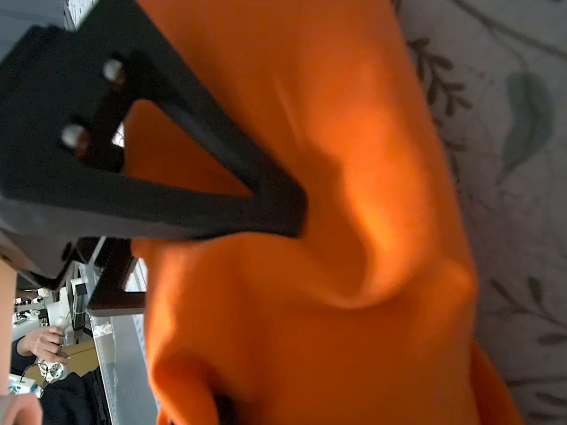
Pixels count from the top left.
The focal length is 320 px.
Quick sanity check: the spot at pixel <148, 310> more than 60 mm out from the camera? Yes
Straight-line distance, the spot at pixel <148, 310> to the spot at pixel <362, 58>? Approx. 89 mm
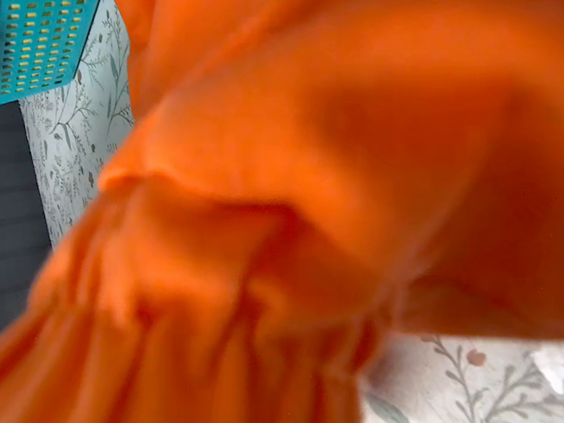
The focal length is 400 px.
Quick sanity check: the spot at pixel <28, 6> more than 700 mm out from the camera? No
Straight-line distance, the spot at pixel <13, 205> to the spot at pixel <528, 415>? Approx. 759 mm
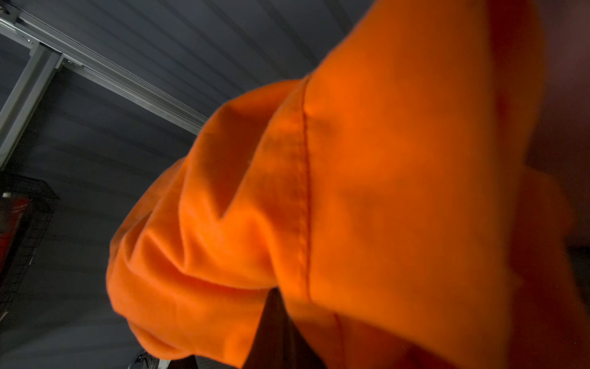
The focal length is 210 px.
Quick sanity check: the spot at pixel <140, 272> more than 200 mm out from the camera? No
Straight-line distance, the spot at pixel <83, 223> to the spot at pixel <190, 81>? Approx. 363 mm
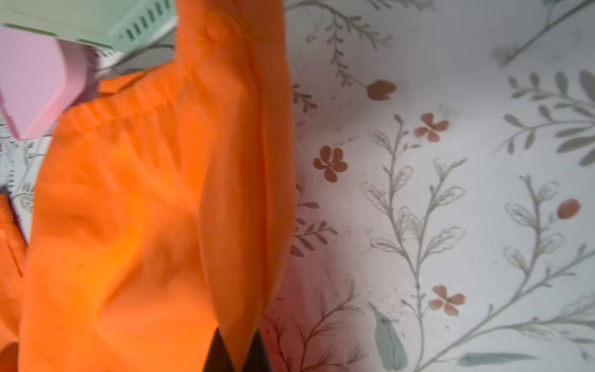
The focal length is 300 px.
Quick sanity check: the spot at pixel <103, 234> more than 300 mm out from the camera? No
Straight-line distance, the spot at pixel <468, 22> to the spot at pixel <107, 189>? Approx. 204 mm
